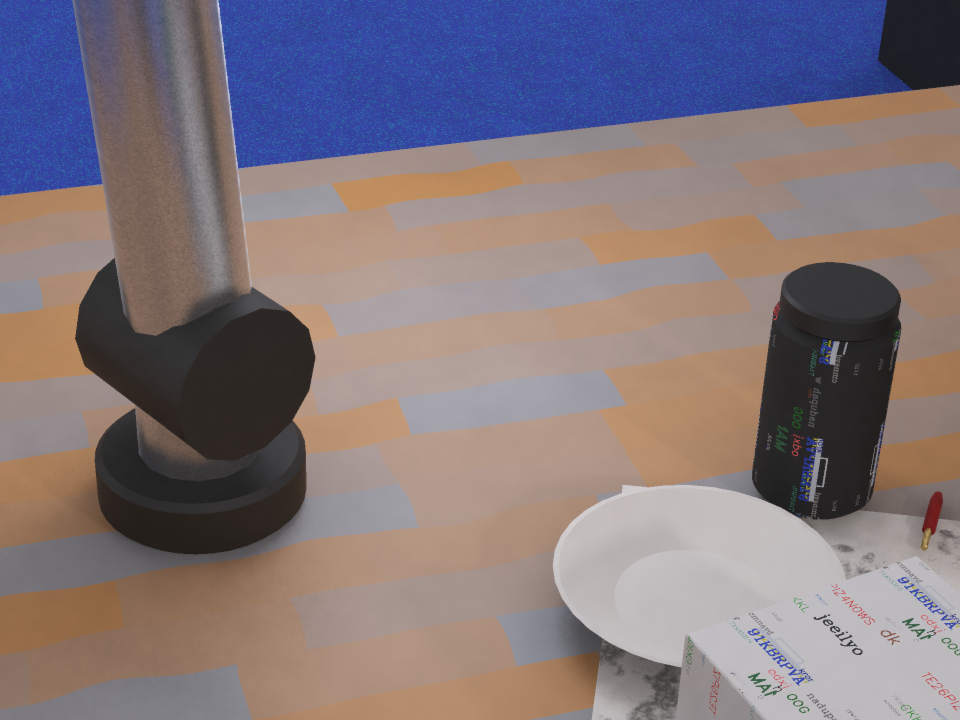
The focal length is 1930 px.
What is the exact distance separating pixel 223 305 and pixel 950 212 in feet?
2.14

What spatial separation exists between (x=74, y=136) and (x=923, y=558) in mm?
2423

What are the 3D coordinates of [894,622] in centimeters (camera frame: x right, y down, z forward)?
(19.4, 12.3, 90.5)

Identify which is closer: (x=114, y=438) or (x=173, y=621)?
(x=173, y=621)

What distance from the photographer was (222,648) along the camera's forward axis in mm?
1007

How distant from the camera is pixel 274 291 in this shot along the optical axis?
51.78 inches

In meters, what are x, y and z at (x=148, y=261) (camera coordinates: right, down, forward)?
(-0.170, -0.051, 0.993)

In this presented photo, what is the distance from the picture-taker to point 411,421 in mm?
1188

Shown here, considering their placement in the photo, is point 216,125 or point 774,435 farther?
point 774,435

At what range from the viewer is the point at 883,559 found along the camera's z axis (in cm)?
108.4

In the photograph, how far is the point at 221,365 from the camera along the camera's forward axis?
3.328 feet

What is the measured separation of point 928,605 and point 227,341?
14.92 inches

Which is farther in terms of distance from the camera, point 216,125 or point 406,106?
point 406,106

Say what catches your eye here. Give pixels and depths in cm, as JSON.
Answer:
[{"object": "jar", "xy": [826, 389], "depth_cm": 105.9}, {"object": "plate", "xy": [684, 564], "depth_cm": 106.9}]

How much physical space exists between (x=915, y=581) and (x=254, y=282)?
560 mm

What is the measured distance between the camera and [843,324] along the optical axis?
3.410ft

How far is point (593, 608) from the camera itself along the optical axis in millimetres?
1020

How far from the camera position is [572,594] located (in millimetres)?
1018
